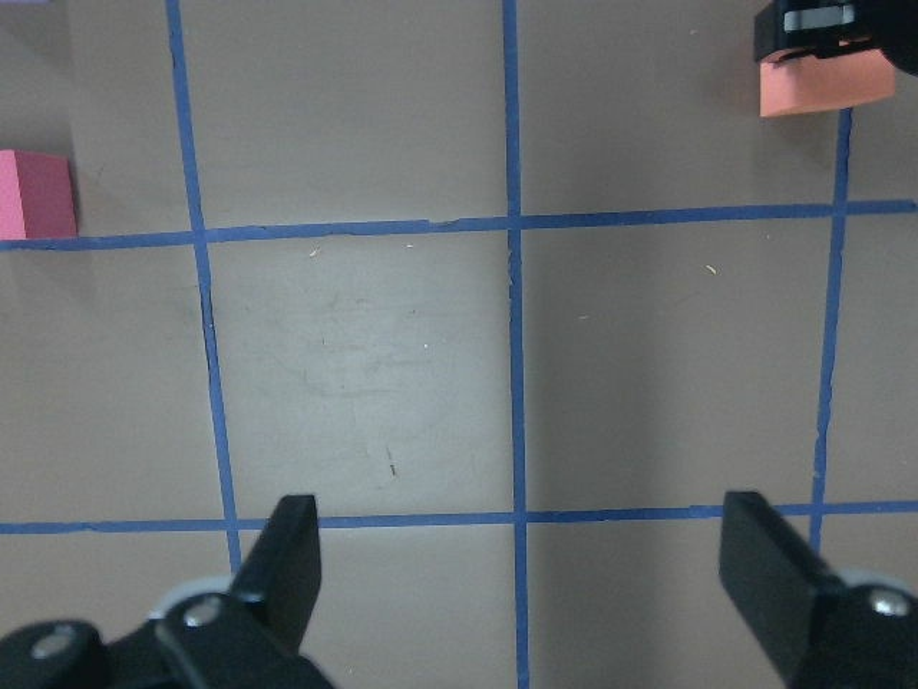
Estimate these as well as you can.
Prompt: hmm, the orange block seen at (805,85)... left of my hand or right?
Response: right

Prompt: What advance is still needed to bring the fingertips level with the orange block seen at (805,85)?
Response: around 11.7 in

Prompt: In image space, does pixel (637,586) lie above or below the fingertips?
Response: below

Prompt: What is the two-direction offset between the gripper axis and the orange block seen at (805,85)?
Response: 7.5 in right, then 5.6 in up

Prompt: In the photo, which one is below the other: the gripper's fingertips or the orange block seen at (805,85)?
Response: the gripper's fingertips

